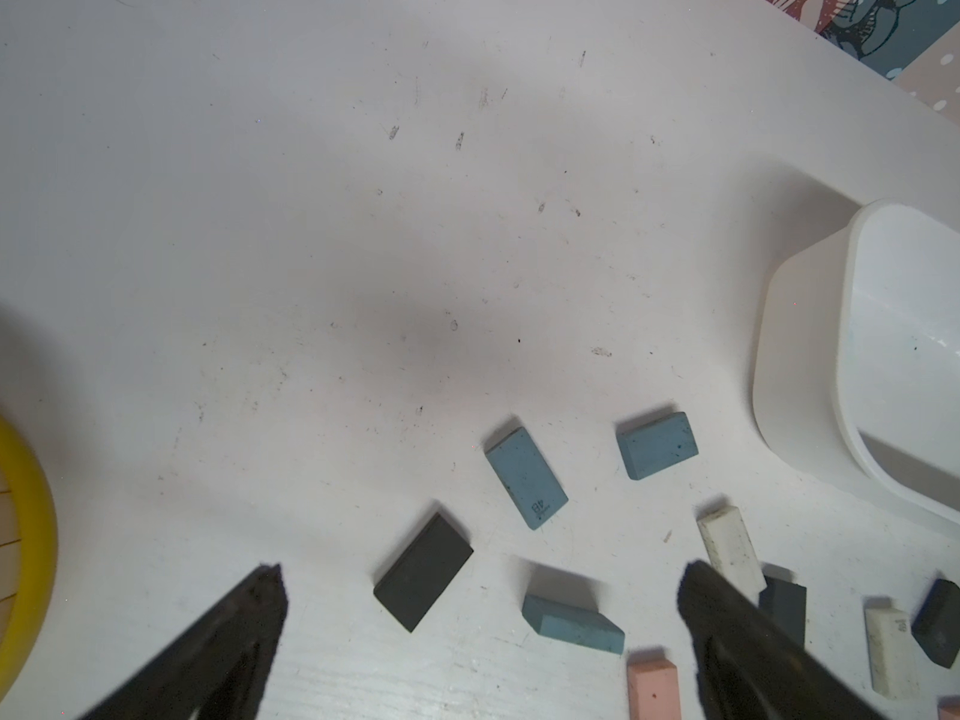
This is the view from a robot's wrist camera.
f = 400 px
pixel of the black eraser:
(x=423, y=579)
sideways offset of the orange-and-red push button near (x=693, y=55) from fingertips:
Not in frame
